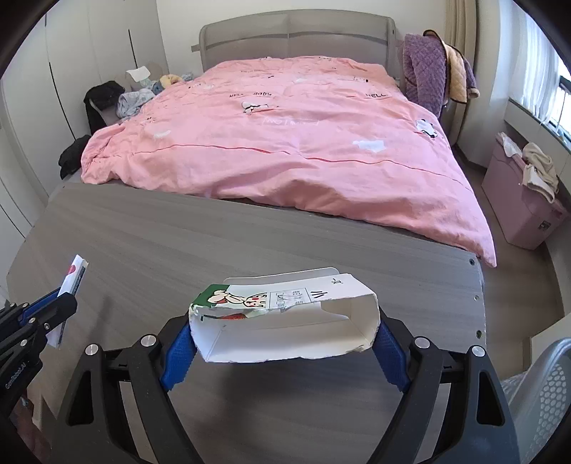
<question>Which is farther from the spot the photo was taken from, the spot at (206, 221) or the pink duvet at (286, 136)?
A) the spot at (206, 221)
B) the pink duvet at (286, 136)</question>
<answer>B</answer>
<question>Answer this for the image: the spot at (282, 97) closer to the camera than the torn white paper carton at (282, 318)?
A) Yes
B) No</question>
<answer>B</answer>
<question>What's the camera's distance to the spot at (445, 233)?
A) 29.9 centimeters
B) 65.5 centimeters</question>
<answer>A</answer>
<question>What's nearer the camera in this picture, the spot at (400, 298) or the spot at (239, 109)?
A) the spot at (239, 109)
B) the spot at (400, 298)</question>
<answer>B</answer>
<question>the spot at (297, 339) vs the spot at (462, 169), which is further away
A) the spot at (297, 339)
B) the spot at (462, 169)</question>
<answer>B</answer>
